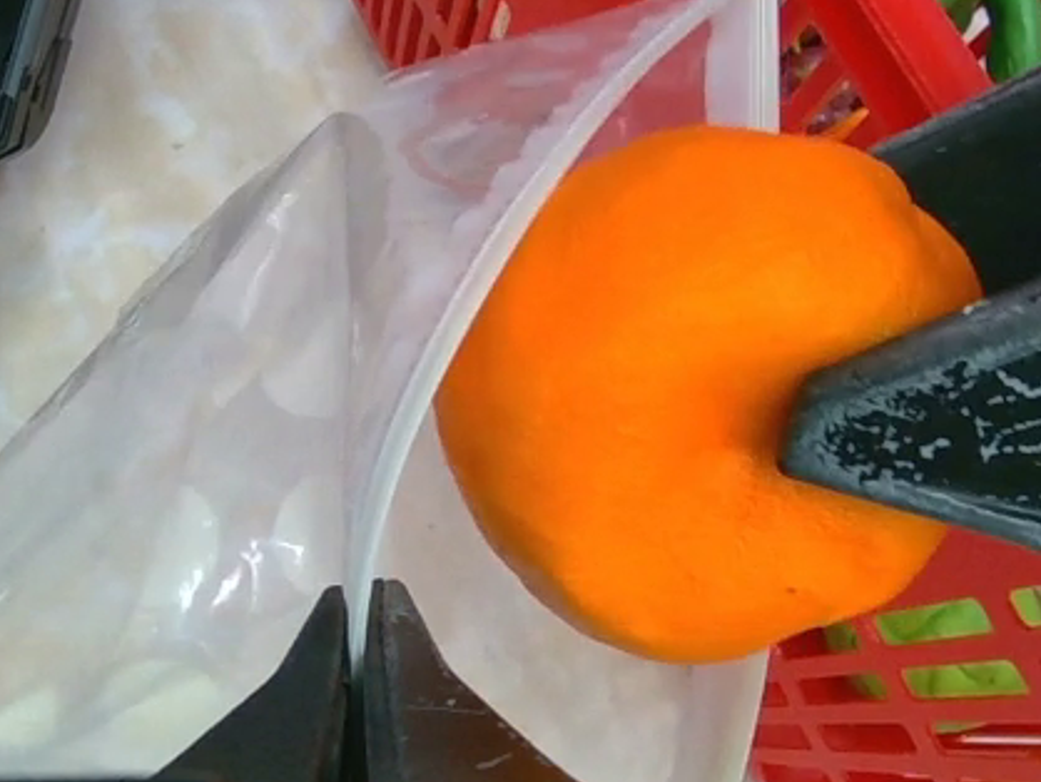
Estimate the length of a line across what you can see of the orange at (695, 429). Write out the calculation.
Actual size ≈ 6.7 cm
Edge pixels: (662, 660), (739, 127)
Apparent size = sqrt((739 - 662)^2 + (660 - 127)^2) = 539 px
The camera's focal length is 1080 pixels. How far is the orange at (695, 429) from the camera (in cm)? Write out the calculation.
Depth = focal length * actual size / apparent size = 1080 * 6.7 / 539 = 13.4 cm
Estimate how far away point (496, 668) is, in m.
0.38
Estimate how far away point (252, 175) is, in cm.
42.6
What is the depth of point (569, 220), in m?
0.13
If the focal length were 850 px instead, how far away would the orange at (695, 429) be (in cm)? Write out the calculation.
Depth = focal length * actual size / apparent size = 850 * 6.7 / 539 = 10.6 cm
